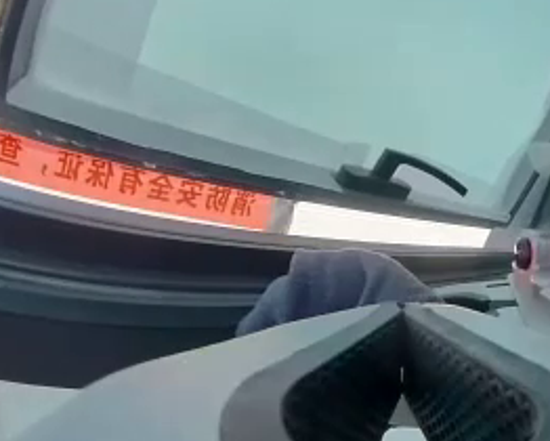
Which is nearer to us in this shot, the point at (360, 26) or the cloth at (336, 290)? The cloth at (336, 290)
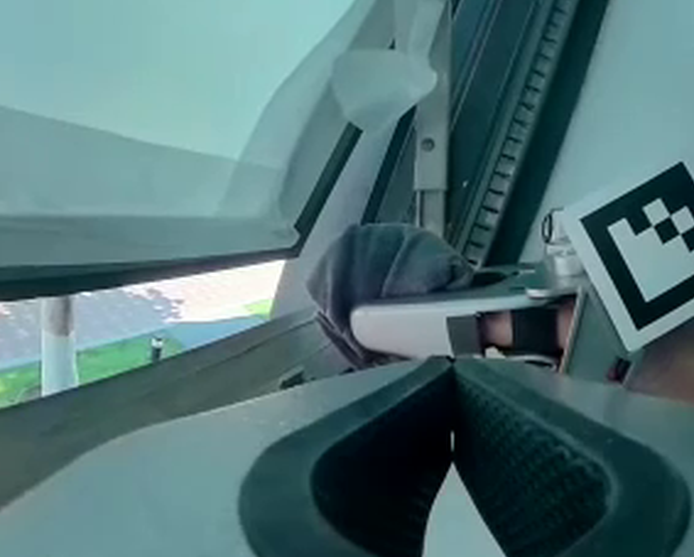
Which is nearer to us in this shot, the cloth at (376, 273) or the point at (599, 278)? The point at (599, 278)
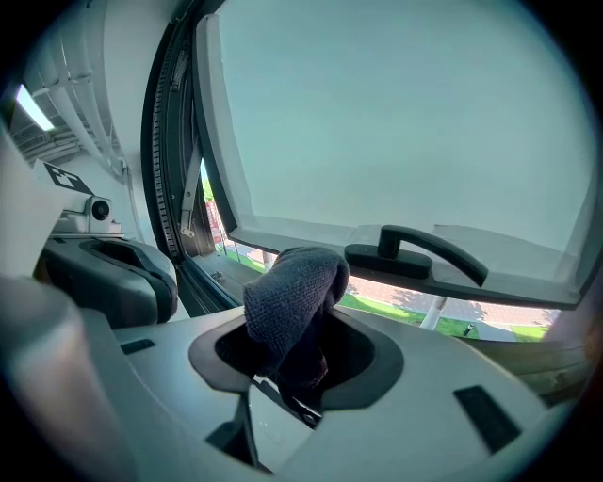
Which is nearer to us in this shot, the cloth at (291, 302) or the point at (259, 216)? The cloth at (291, 302)
